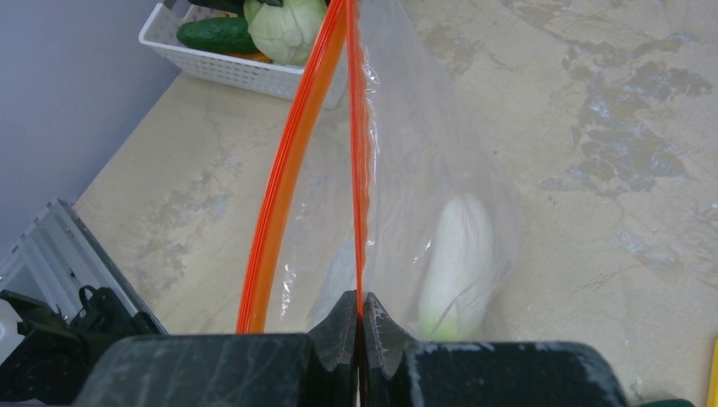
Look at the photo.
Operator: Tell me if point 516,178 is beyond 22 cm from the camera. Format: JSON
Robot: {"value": true}
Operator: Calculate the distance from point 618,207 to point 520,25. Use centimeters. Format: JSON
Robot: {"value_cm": 22.7}
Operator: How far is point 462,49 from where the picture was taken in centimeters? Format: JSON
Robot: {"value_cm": 42.0}
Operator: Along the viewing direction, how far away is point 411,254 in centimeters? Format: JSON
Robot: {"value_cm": 35.6}
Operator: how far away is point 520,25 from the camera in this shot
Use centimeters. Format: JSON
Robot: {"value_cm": 40.7}
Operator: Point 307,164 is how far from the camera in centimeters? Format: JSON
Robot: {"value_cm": 43.7}
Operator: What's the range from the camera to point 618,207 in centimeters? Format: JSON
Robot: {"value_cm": 32.0}
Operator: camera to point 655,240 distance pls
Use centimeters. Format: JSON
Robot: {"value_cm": 30.3}
